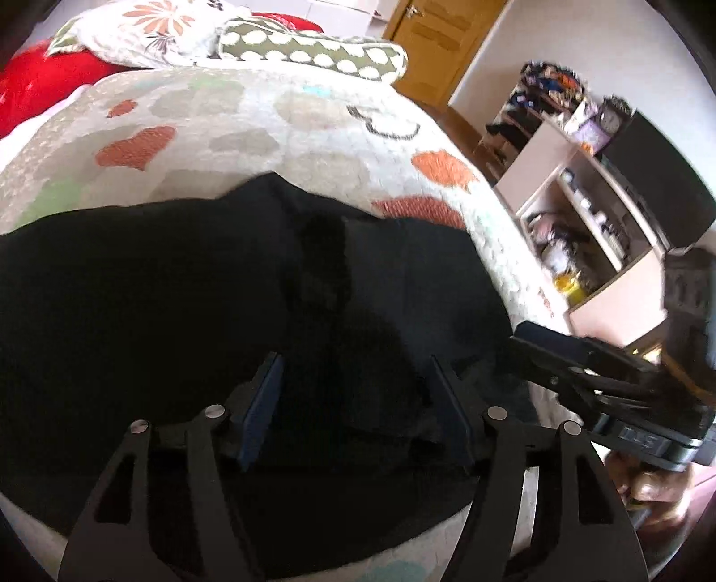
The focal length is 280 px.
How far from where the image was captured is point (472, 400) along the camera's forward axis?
8.0 centimetres

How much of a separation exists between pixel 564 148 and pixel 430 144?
125.4 centimetres

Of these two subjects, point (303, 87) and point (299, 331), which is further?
point (303, 87)

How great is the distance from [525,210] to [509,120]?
841 millimetres

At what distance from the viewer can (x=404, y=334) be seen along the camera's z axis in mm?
133

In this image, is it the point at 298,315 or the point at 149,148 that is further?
the point at 149,148

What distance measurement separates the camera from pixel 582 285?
39.79 inches

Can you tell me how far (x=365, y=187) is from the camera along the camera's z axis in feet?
0.75

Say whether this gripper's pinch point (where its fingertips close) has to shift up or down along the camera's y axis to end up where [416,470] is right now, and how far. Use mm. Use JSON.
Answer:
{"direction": "down", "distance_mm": 52}

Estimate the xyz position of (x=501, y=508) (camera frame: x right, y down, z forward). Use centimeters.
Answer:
(3.1, 4.6, 3.9)

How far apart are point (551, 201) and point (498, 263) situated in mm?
1418

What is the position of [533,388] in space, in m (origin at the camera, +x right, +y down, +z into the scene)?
(0.142, 0.076, 0.176)

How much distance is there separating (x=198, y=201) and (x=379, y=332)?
4.87 inches

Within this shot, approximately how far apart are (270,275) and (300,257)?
0.02 meters

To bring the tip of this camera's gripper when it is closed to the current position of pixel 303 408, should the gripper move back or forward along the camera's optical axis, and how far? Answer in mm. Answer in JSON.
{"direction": "back", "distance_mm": 19}

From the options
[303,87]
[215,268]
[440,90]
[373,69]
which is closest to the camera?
[215,268]

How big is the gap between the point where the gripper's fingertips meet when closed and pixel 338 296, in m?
0.03

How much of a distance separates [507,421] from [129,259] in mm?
167

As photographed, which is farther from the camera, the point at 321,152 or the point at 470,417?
the point at 321,152

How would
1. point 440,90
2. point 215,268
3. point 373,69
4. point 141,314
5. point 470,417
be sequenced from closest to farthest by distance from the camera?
point 470,417
point 141,314
point 215,268
point 373,69
point 440,90

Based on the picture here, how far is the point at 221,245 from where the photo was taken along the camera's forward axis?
0.413 feet

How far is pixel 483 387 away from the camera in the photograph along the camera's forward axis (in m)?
0.14

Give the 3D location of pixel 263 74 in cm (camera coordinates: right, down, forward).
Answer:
(-15.7, -37.4, 34.4)

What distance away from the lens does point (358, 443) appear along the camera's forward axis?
0.361ft

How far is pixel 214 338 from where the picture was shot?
4.31 inches

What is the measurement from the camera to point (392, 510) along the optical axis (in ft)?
0.33

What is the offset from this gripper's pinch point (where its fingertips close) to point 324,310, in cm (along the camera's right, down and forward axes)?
(-1.4, -2.6, 0.1)
